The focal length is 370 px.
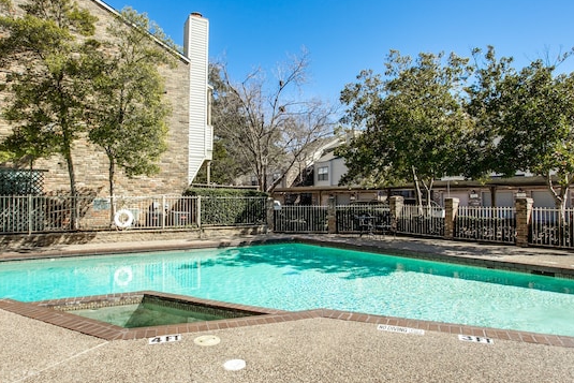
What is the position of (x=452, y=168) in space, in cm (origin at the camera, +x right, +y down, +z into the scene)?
(592, -81, 1321)

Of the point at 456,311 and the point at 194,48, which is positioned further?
the point at 194,48

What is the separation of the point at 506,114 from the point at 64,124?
14.5m

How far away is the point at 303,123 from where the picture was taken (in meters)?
22.9

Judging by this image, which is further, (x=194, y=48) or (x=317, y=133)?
(x=317, y=133)

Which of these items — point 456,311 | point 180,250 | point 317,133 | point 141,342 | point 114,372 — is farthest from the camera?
point 317,133

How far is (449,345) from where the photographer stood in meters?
3.92

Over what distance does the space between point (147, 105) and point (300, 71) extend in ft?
34.5

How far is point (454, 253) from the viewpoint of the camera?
11116 millimetres

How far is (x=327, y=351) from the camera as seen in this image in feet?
12.4

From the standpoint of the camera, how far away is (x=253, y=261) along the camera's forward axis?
11999 millimetres

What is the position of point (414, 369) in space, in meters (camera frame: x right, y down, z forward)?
(1.15, 1.60, 3.35)

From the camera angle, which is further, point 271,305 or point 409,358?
point 271,305

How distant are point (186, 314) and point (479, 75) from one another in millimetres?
12517

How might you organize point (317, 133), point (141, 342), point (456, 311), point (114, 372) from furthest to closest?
point (317, 133), point (456, 311), point (141, 342), point (114, 372)

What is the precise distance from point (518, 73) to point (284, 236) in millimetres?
10365

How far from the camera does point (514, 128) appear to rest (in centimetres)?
1114

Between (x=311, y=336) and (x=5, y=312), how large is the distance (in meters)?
4.28

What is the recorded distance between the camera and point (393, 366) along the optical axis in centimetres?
342

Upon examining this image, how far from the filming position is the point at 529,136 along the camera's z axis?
10.9m

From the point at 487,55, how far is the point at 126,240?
48.8 feet

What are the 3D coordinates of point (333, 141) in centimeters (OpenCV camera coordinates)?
(416, -453, 3333)

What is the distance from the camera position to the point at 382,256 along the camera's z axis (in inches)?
476
